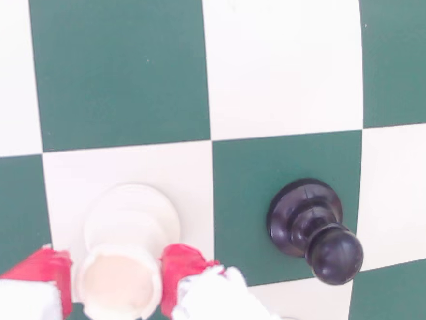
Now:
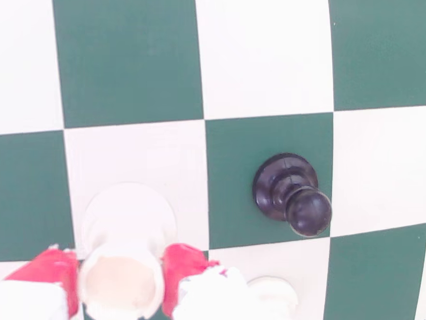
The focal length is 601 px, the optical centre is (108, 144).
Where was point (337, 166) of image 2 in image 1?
[365, 192]
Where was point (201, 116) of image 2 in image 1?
[207, 137]
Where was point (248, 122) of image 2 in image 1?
[264, 142]
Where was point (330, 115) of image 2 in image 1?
[358, 133]
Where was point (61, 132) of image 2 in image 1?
[39, 157]
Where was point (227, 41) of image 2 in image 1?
[240, 46]
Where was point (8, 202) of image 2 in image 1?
out of view
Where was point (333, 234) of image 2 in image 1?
[357, 269]
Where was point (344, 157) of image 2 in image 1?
[372, 181]
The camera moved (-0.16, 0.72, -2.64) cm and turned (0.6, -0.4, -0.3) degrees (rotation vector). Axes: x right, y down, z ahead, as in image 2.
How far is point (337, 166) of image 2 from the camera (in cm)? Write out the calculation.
In image 1: (365, 192)
Lens distortion: too large to triangulate
Depth by eye ~ 16.0 cm
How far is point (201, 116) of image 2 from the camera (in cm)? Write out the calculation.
In image 1: (207, 137)
Lens distortion: small
Corrected for the turn = (207, 137) rotated by (-0.6, 0.4, 0.3) degrees = (211, 144)
Shift in y = 144 - 116 = 28 px
Pixels from centre = 144 - 144 = 0 px
Depth = (focal length * move down - pixels from centre * move ahead) / shift = (601 * 0.72 - 0 * (-2.64)) / 28 = (432.72 - 0) / 28 = 432.72 / 28 = 15.5 cm
